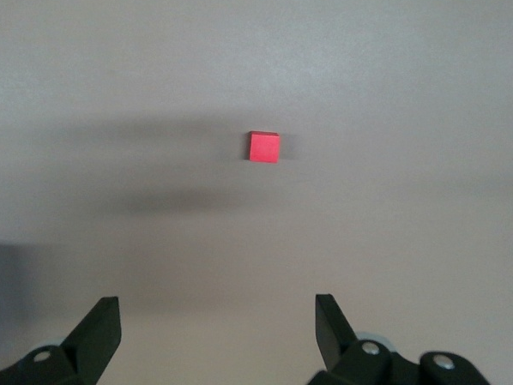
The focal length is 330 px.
To be level with the red cube, the gripper must still advance ten inches.
The red cube is positioned to the gripper's right.
According to the wrist camera, the red cube sits relative to the claw's center line at three inches up.
